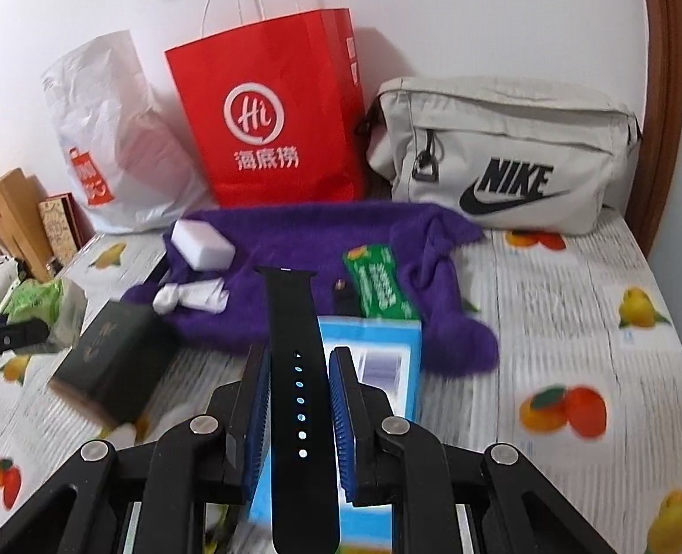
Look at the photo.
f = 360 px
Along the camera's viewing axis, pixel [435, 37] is 41.2 cm out.
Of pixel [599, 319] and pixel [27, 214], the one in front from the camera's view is pixel [599, 319].
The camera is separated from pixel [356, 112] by 44.6 cm.
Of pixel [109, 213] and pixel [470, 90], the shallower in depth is pixel [470, 90].
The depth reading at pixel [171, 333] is 32.7 cm.
